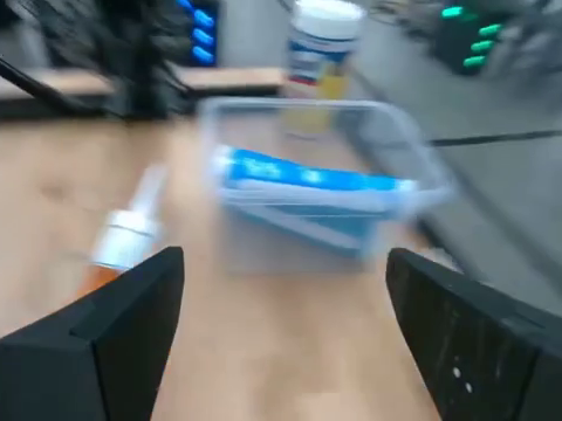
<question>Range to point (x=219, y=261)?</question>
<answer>477 mm</answer>
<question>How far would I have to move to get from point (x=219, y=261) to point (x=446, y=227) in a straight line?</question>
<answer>1671 mm</answer>
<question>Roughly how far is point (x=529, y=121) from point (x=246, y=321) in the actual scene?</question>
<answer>3242 mm</answer>
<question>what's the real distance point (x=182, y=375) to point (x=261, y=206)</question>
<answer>188 mm</answer>
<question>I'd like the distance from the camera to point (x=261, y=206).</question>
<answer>397 mm</answer>
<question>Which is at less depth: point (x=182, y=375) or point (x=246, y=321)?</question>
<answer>Point (x=182, y=375)</answer>
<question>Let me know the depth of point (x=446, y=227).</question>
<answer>1904 mm</answer>
